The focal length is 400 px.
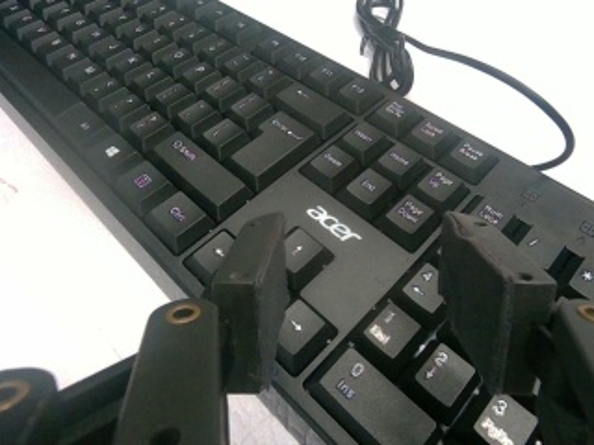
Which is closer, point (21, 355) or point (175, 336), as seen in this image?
point (175, 336)

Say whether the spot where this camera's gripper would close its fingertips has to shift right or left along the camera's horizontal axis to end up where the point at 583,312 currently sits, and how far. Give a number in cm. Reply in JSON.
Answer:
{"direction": "right", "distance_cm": 2.9}

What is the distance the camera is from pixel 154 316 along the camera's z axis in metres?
0.07

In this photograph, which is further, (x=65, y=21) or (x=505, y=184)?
(x=65, y=21)

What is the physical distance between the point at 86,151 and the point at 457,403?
0.556ft

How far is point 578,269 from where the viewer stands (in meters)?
0.12

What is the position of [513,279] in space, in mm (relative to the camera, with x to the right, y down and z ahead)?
(37, 10, 67)

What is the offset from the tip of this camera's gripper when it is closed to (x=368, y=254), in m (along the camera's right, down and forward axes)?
(0.007, 0.005, 0.027)

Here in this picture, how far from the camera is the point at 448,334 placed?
119 millimetres

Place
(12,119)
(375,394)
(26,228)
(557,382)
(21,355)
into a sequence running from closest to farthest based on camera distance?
(557,382) < (375,394) < (21,355) < (26,228) < (12,119)

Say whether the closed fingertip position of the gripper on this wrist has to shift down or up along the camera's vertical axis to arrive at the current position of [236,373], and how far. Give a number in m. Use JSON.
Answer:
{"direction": "down", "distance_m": 0.021}

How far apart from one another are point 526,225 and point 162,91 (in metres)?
0.17

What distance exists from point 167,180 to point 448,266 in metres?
0.11

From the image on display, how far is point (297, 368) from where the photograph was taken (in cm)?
11.9

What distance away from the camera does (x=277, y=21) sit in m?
0.27

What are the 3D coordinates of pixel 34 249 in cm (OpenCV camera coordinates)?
(-10.6, 1.1, 17.1)

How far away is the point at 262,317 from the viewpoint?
0.246ft

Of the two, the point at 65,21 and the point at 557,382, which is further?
the point at 65,21

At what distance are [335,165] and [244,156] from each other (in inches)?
1.46

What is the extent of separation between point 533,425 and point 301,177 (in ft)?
0.36

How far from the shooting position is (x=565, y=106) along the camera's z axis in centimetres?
20.5

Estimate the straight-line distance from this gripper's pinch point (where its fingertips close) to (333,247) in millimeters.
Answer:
31

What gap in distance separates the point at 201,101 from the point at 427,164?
10.5 cm

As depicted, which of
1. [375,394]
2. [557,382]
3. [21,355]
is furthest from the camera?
[21,355]

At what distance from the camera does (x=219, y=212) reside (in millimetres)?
152

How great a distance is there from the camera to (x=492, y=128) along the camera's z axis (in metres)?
0.20

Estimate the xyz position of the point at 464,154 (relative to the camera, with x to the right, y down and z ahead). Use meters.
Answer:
(0.067, -0.027, 0.156)
